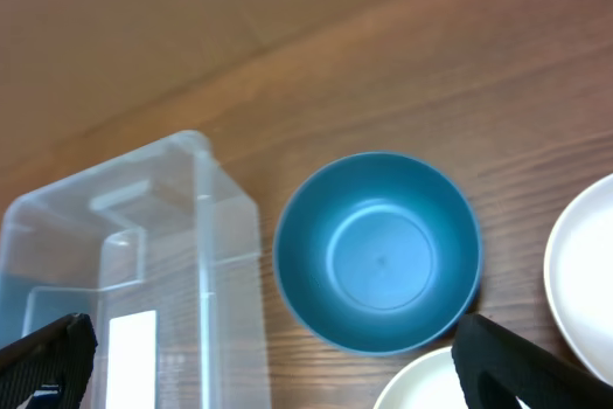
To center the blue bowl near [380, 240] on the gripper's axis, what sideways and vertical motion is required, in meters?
0.106 m right, then 0.119 m down.
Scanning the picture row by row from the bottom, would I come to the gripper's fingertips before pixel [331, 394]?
No.
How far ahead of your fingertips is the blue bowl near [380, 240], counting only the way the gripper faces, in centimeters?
24.6 cm.
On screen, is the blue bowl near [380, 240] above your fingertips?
Yes.
